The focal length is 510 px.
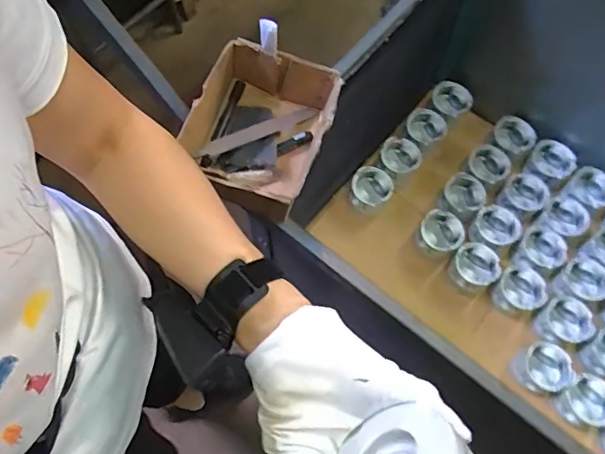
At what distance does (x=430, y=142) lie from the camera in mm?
1192

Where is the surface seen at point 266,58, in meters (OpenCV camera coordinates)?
(-0.049, -0.225, 0.674)

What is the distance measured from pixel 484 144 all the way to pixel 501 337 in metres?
0.447

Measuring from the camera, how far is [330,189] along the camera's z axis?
1.196 m

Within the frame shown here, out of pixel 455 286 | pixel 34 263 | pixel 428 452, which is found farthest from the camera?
pixel 455 286

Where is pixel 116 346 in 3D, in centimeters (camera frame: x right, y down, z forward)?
(-14.9, 9.5, 39.7)

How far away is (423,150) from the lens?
1198 millimetres

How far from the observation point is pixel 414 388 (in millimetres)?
360

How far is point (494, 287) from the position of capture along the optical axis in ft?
3.549

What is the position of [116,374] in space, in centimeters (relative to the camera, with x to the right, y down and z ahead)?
(-14.8, 11.7, 39.4)

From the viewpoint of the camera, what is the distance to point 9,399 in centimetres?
25.2

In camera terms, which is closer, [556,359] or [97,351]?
[97,351]

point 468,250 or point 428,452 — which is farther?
point 468,250

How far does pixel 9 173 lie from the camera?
247 millimetres

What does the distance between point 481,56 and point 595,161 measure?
1.142ft

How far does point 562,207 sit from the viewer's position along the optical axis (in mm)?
1127

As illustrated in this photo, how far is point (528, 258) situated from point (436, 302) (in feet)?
0.679

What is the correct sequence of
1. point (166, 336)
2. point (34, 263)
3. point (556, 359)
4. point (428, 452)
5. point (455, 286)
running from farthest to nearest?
point (455, 286)
point (556, 359)
point (166, 336)
point (428, 452)
point (34, 263)

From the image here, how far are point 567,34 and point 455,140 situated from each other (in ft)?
1.043

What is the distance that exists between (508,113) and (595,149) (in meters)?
0.199

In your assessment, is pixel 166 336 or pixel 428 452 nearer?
pixel 428 452

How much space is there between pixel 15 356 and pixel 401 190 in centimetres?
100.4

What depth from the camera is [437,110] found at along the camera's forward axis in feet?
3.947
